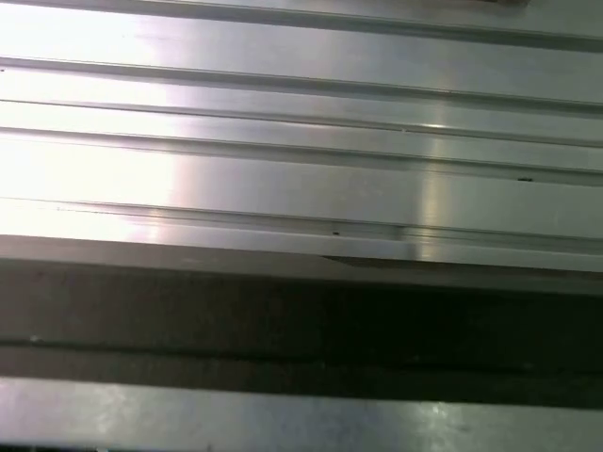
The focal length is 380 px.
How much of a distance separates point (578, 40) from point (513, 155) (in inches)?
3.08

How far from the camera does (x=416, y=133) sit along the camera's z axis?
0.716ft

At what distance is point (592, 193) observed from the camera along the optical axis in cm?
22.4

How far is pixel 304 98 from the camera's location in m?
0.21

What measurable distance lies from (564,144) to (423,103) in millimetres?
89

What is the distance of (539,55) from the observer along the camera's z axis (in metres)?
0.22

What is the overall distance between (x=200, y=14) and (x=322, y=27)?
0.07 metres

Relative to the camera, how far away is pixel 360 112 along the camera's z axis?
21.5cm

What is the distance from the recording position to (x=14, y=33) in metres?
0.21

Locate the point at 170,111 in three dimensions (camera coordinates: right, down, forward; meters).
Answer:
(-0.074, -0.068, 0.213)

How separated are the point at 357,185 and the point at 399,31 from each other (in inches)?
3.65

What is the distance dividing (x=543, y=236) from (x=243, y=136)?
190mm

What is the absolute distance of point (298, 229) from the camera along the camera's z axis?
22.1 centimetres

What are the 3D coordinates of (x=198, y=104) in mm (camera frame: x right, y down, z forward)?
(-58, -72, 213)

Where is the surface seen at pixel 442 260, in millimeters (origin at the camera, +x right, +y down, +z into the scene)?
(85, 18, 222)

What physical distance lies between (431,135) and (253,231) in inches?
4.65

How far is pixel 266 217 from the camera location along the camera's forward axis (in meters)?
0.22

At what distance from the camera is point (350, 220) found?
222mm
